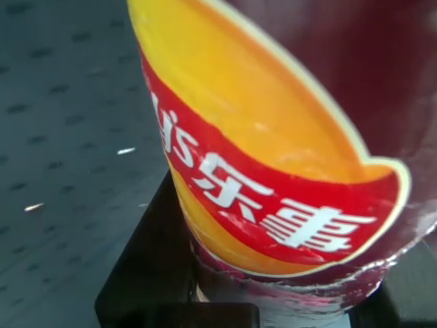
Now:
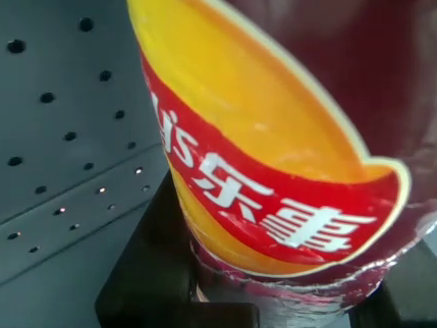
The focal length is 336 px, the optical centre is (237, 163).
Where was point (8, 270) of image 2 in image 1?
[85, 256]
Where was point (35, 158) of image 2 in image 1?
[109, 170]
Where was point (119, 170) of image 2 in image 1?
[150, 178]
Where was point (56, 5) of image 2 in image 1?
[126, 86]
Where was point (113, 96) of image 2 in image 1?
[148, 129]
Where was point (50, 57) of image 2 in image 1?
[121, 111]
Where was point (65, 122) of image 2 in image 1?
[125, 147]
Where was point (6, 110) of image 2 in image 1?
[100, 141]
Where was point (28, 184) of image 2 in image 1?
[103, 188]
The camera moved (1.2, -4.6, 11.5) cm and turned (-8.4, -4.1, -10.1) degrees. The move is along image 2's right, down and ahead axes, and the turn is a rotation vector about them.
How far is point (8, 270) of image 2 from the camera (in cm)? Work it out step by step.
Match in image 1: (85, 256)
Lens distortion: small
With the camera's turn undone = (85, 256) rotated by (8.4, 4.1, 10.1) degrees = (107, 179)
Parallax in x = 107 - 8 = 99 px
Pixels from centre = 107 - 237 = -130 px
Depth = (focal length * move right - pixels from centre * move ahead) / parallax = (336 * 1.2 - (-130) * 11.5) / 99 = (403.2 - (-1495)) / 99 = 1898.2 / 99 = 19.2 cm
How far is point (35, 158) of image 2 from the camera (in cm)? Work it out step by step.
Match in image 1: (109, 170)
Lens distortion: small
With the camera's turn undone = (109, 170) rotated by (8.4, 4.1, 10.1) degrees = (139, 101)
Parallax in x = 139 - 35 = 104 px
Pixels from centre = 139 - 237 = -98 px
Depth = (focal length * move right - pixels from centre * move ahead) / parallax = (336 * 1.2 - (-98) * 11.5) / 104 = (403.2 - (-1127)) / 104 = 1530.2 / 104 = 14.7 cm
